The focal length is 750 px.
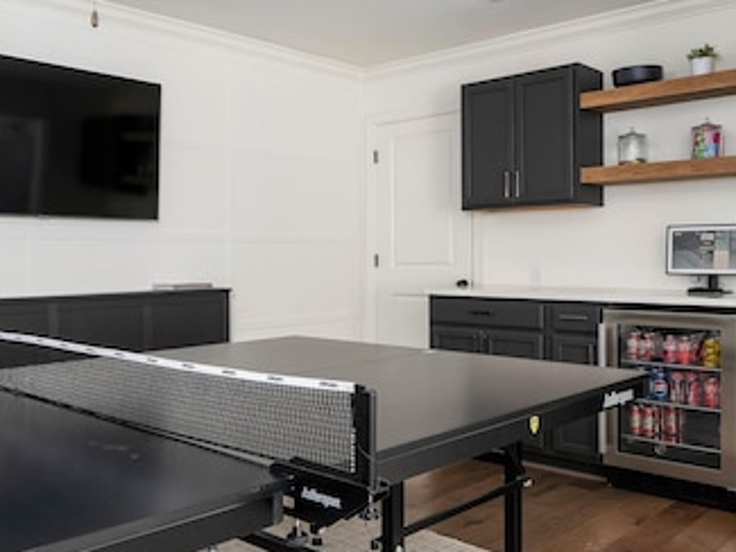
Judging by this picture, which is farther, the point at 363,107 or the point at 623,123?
the point at 363,107

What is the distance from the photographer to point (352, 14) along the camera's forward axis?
15.5ft

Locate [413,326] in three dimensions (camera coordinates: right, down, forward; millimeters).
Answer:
(359, 402, 5955)

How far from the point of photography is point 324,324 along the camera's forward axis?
5.92 m

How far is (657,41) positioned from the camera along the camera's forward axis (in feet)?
15.1

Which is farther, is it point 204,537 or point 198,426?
point 198,426

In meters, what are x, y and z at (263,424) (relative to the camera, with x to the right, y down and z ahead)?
(-0.22, 0.32, 1.61)

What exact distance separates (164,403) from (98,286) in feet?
9.58

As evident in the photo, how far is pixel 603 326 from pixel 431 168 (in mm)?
2143

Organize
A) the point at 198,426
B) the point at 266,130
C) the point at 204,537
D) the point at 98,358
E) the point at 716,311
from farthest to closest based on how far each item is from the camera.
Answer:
the point at 266,130 → the point at 716,311 → the point at 98,358 → the point at 198,426 → the point at 204,537

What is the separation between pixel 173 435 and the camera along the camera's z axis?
1612mm

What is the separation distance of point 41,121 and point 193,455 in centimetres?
330

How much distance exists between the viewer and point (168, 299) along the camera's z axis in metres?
4.49

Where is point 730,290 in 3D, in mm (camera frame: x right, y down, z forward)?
(2071, 82, 4285)

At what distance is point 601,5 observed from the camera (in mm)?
4577

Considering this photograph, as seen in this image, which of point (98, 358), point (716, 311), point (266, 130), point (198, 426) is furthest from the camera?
point (266, 130)

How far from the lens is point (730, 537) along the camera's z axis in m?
3.42

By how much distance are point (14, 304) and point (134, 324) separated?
688 mm

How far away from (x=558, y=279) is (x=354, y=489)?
4037 mm

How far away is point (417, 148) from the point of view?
5.89 metres

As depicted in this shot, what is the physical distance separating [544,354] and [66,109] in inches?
123

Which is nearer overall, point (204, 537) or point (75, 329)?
point (204, 537)

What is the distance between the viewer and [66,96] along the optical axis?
14.0 feet
